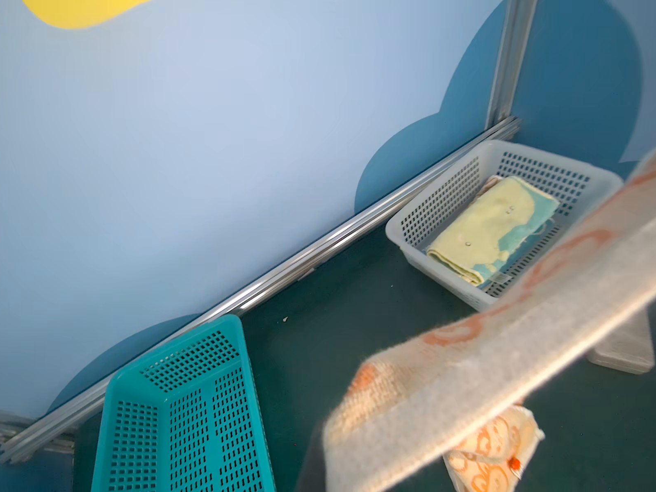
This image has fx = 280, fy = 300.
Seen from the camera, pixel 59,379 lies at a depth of 19 in.
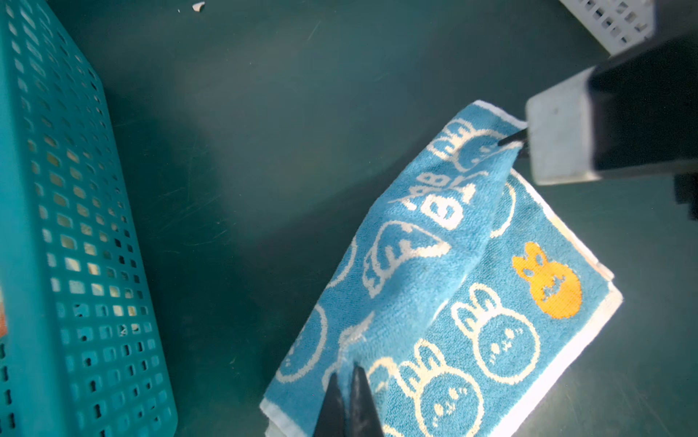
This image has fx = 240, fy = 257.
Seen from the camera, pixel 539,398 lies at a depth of 7 in.
